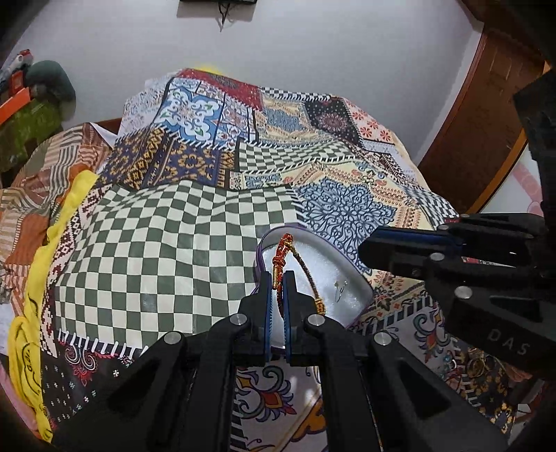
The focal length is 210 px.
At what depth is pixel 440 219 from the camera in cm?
26.0

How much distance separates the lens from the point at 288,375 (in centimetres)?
13.0

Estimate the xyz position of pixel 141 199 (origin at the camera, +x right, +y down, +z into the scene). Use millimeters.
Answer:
(-144, -26, 191)

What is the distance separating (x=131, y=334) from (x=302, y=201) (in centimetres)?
20.9

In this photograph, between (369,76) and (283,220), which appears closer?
(283,220)

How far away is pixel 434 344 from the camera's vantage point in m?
0.121

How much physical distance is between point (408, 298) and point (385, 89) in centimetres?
166.4

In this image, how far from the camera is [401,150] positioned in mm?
571

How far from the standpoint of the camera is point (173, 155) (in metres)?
0.289

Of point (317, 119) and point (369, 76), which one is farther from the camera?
point (369, 76)

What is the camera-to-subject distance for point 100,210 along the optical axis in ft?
0.562

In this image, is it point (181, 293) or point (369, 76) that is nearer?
point (181, 293)

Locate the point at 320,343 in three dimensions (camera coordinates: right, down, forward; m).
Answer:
(0.015, 0.043, 0.068)

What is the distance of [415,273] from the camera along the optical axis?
0.084 m

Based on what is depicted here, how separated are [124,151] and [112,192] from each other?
5.17 inches

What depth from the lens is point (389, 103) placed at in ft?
4.384

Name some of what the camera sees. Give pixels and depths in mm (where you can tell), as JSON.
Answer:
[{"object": "small silver earring", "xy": [338, 288], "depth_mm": 159}, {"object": "white-lined jewelry box", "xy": [324, 264], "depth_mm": 172}, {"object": "yellow cloth", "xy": [62, 222]}, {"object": "wooden door", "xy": [487, 121]}, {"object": "patchwork bedspread", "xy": [181, 243], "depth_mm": 171}]

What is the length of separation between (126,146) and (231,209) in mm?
259
